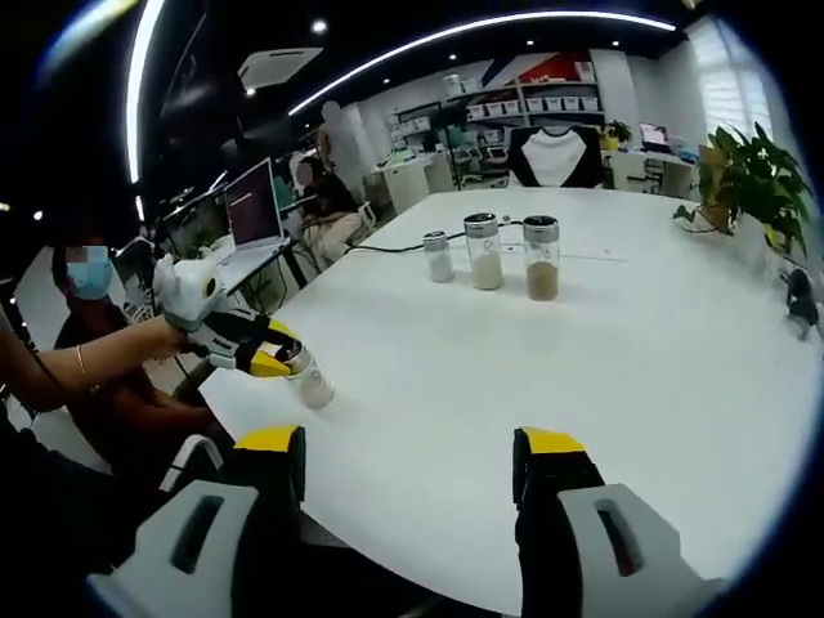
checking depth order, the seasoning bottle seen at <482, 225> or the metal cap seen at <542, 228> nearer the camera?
the metal cap

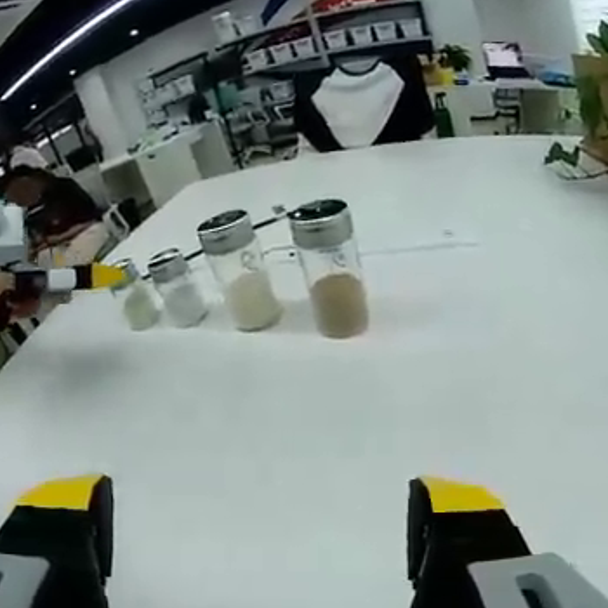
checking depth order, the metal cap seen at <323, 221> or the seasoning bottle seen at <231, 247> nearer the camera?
the metal cap

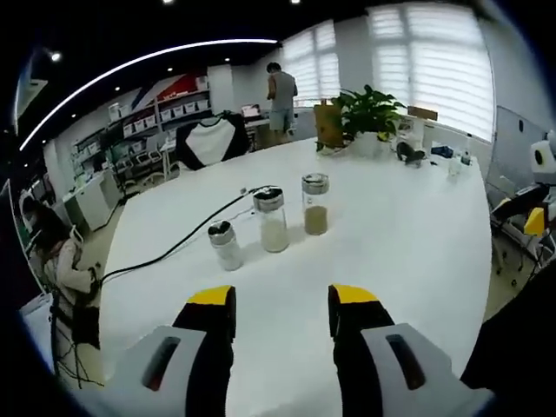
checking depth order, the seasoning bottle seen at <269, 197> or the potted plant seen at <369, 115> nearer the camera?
the seasoning bottle

